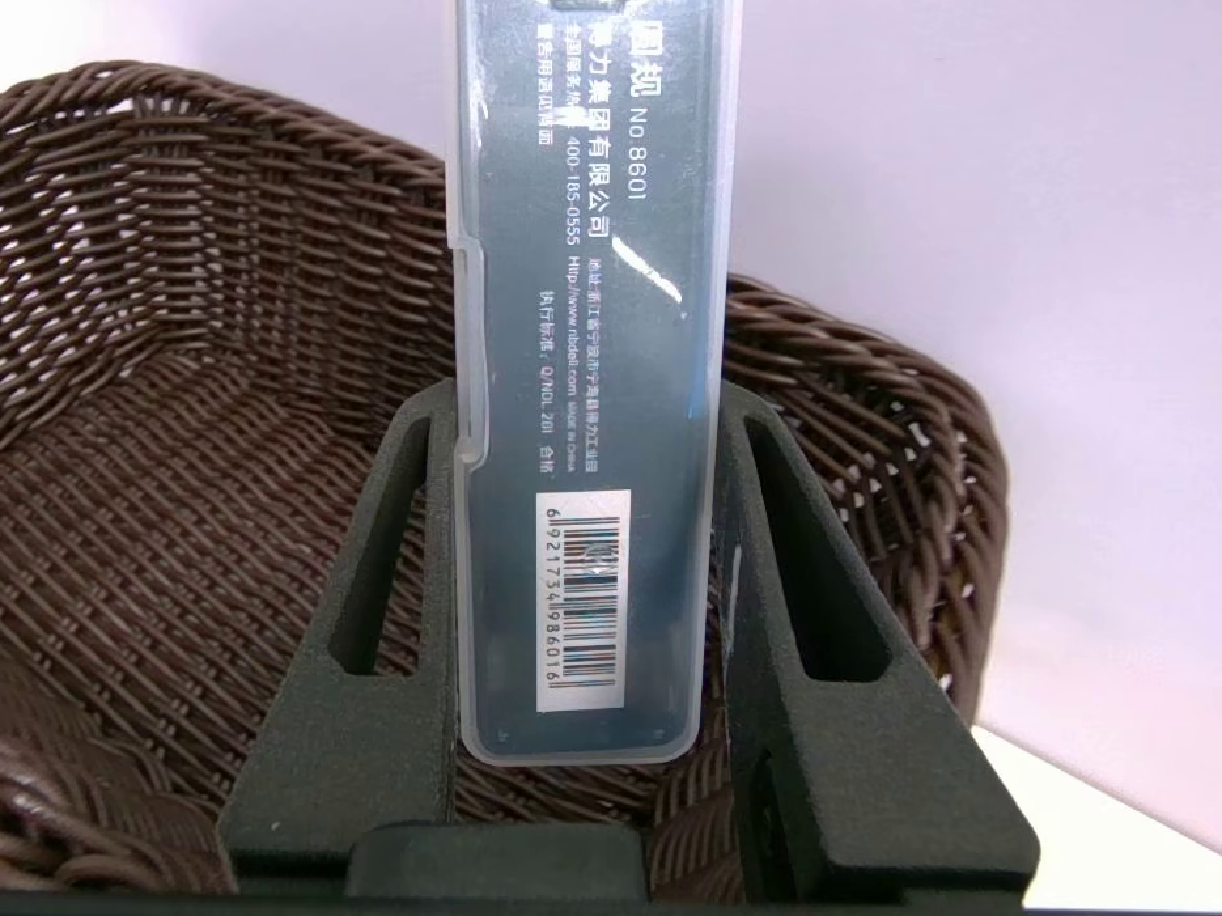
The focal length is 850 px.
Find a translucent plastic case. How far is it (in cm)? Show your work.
Position in the image: (590, 168)
Edges: (459, 362), (718, 372)
Span in the image = sqrt((718 - 459)^2 + (372 - 362)^2) = 259 px
Actual span: about 4.3 cm
Depth = focal length * actual span / span in the image = 850 * 4.3 / 259 = 14.1 cm
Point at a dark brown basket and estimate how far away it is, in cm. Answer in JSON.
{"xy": [55, 318], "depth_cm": 28.9}
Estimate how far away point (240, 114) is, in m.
0.271
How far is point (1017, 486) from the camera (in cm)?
21.8
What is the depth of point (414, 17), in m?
0.245
